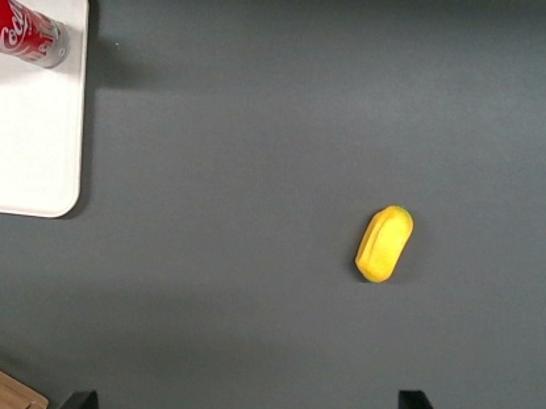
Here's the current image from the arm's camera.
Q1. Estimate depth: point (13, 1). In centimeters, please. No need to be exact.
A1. 47

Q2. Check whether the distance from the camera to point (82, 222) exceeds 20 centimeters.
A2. yes

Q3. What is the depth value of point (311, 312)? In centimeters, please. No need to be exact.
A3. 58

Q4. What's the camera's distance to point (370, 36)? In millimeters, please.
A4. 545

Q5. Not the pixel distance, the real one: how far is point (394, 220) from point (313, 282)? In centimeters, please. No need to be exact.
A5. 12

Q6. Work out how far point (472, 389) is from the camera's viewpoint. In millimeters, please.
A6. 572

